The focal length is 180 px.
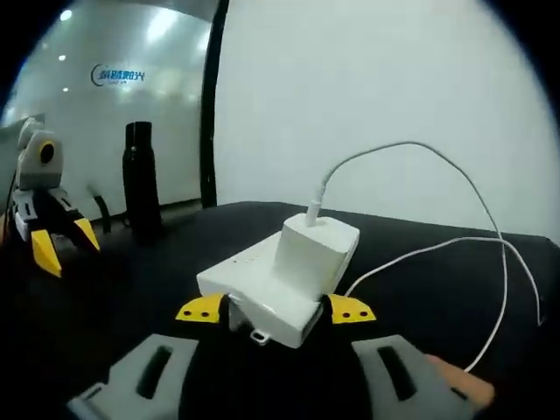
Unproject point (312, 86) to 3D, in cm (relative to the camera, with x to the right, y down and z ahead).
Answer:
(9.9, -36.4, 45.3)

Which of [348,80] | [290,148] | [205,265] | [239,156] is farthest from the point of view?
[239,156]

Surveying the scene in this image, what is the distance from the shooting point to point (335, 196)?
0.500 metres

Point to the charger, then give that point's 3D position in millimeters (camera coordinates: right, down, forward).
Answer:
(318, 254), at (23, 27, 107)

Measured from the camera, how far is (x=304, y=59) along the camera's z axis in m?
0.439

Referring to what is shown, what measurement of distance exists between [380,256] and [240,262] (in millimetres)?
185

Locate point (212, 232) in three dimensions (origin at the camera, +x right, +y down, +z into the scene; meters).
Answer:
(-0.128, 0.044, 0.336)

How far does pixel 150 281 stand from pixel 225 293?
0.114 meters

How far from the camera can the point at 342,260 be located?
102mm

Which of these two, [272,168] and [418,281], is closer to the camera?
[418,281]

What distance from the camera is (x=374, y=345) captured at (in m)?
0.052

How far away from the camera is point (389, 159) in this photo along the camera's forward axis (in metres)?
0.391

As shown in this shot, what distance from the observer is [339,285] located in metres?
0.168

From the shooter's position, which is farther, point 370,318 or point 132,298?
point 132,298

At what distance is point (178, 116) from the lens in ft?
1.994

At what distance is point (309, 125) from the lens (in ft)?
1.618

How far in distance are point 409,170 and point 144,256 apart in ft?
1.864

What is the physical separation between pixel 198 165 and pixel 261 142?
0.327 m
